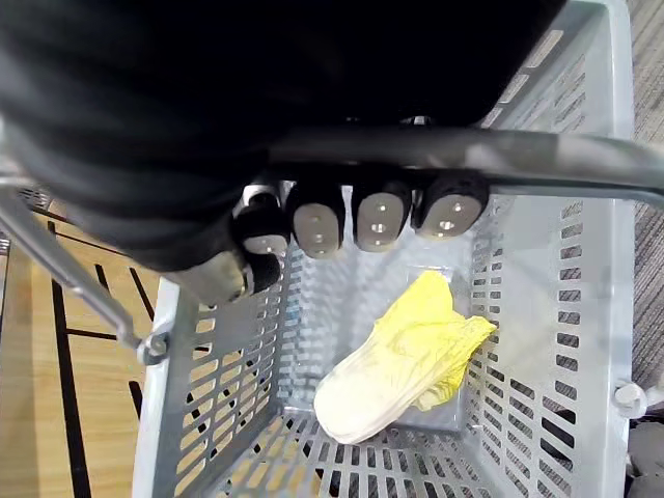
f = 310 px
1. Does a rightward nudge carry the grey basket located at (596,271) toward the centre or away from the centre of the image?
away from the centre
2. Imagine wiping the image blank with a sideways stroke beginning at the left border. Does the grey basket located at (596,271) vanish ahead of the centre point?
no
